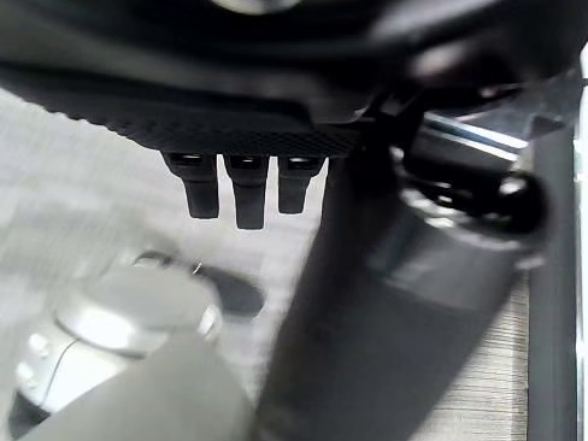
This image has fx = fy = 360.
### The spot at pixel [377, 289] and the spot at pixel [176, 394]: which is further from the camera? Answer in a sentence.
It would be the spot at pixel [176, 394].

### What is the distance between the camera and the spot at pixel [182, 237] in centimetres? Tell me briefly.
Approximately 56.9 cm.

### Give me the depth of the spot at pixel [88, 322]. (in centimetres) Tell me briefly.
19.5 cm or so.

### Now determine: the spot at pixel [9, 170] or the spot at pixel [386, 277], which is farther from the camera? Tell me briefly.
Farther: the spot at pixel [9, 170]

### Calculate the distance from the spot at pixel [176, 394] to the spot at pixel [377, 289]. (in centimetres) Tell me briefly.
Around 14.3 cm, point to point.

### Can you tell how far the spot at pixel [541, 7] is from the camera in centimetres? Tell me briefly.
Depth: 4.6 cm.

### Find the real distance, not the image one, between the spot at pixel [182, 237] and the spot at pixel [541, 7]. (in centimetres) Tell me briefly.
Roughly 56.5 cm in a straight line.

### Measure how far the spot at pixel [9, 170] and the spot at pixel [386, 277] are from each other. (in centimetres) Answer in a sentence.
That's roughly 60.3 cm.

